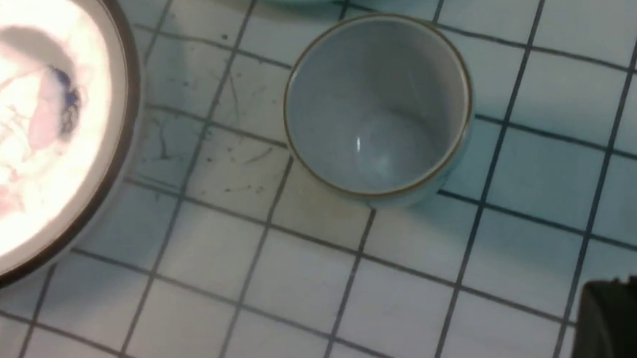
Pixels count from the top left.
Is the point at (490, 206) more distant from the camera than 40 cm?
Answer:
No
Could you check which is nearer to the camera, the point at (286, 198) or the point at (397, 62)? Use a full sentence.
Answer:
In this photo, of the point at (286, 198) and the point at (397, 62), the one closer to the camera is the point at (397, 62).
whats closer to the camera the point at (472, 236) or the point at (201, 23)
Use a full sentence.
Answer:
In this photo, of the point at (472, 236) and the point at (201, 23), the one closer to the camera is the point at (472, 236).
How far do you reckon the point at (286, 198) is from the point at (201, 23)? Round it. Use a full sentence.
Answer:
The distance separating the point at (286, 198) and the point at (201, 23) is roughly 11 cm.
